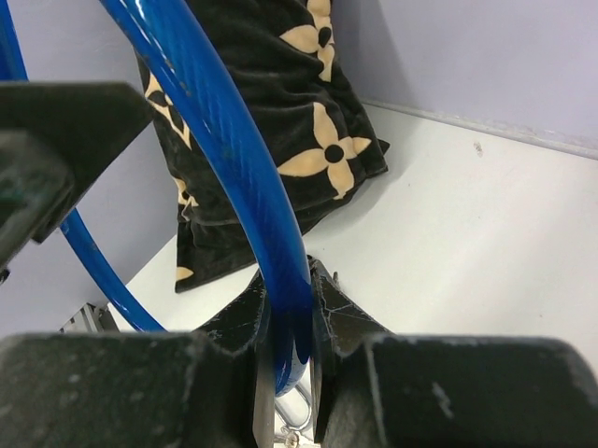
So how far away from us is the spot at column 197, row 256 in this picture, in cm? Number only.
73.3
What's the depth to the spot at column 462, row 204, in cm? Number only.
55.7
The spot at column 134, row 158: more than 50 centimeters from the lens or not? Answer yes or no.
Yes
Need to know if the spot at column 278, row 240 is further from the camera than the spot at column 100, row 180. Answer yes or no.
No
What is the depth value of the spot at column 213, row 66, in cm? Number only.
6.2
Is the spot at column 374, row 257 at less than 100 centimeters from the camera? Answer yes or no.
Yes
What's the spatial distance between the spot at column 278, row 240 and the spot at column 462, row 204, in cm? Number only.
54.3
